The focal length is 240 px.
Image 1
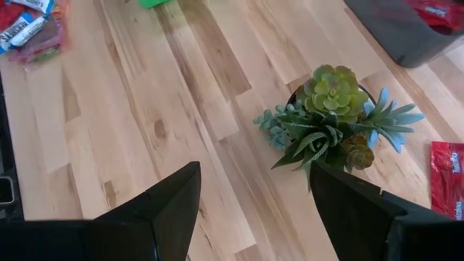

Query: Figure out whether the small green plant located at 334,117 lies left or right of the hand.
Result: Right
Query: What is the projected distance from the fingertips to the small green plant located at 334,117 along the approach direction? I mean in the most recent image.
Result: 12.3 centimetres
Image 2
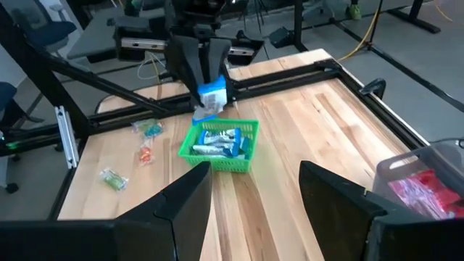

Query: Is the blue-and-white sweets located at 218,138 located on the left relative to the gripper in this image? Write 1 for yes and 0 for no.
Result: 1
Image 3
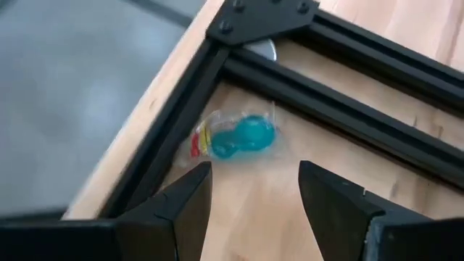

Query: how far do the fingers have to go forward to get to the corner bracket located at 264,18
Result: 7.8 centimetres
